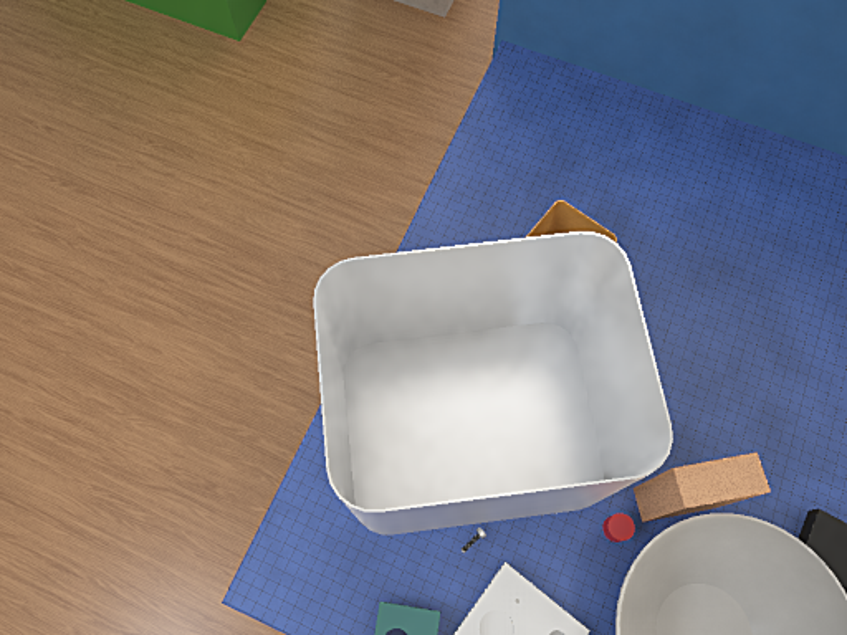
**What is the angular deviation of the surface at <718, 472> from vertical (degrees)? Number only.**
90

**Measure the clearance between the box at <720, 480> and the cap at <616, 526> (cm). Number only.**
1.6

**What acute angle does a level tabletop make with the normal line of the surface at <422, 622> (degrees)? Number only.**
90

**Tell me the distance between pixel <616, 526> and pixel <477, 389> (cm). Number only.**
20.6

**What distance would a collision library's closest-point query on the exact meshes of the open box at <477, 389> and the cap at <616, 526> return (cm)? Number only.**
2.0

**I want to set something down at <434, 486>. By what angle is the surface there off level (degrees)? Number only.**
0

